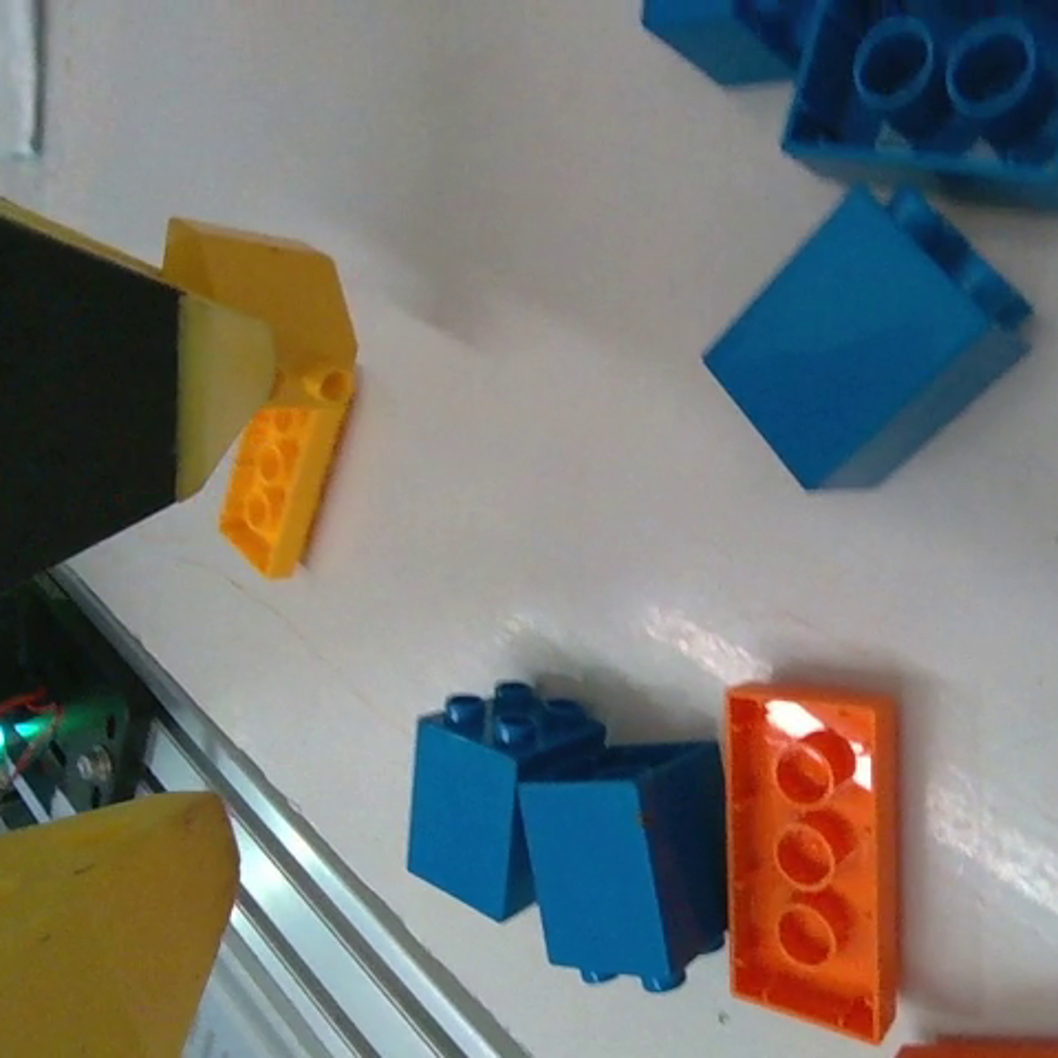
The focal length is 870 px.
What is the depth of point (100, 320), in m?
0.12
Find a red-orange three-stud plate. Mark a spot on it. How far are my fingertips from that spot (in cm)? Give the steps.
Where the fingertips would meet: at (662, 838), depth ≈ 9.4 cm
Red-orange three-stud plate: at (814, 860), depth ≈ 16.9 cm
Ahead = object depth - fingertip depth = 16.9 - 9.4 = 7.5 cm
Right of the fingertips ≈ 3.1 cm
Down from the fingertips ≈ 3.1 cm
Total distance = √(ahead² + right² + down²) = √(7.5² + 3.1² + 3.1²) = 8.7 cm
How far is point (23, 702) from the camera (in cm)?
36.1
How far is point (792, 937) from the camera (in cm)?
17.0
